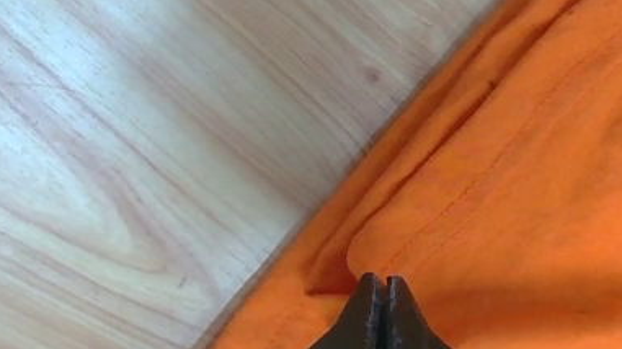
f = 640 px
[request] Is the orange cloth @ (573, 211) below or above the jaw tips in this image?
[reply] above
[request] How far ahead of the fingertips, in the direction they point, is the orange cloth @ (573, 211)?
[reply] 32 mm
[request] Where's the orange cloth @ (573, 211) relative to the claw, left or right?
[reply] right
